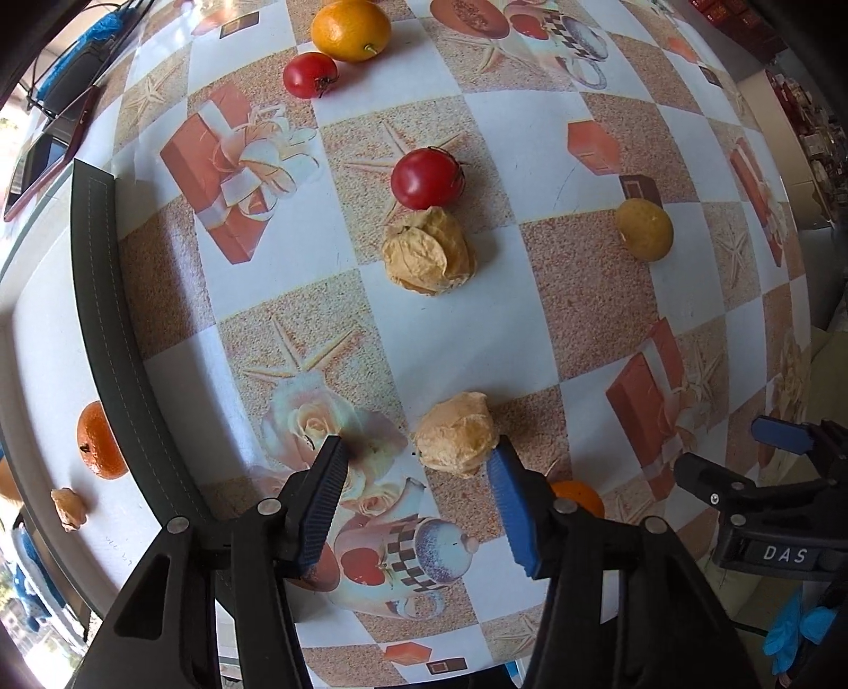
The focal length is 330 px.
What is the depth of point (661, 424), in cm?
12.6
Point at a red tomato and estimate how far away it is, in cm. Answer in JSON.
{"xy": [425, 177], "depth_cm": 9.0}
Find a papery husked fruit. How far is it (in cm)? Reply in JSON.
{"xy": [457, 434], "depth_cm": 10.0}
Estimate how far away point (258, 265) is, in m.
0.11
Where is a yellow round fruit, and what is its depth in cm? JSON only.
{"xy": [643, 228], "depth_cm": 9.5}
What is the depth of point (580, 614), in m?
0.04
